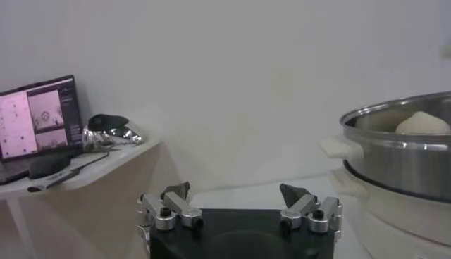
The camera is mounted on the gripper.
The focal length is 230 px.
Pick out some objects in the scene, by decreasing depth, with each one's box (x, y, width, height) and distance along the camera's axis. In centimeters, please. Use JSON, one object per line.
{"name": "laptop", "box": [0, 75, 82, 109], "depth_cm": 78.3}
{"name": "black handheld tool", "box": [27, 152, 82, 40], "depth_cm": 43.0}
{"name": "white electric cooker", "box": [320, 92, 131, 167], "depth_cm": 26.3}
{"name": "silver steamer pot", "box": [321, 91, 130, 112], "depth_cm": 24.9}

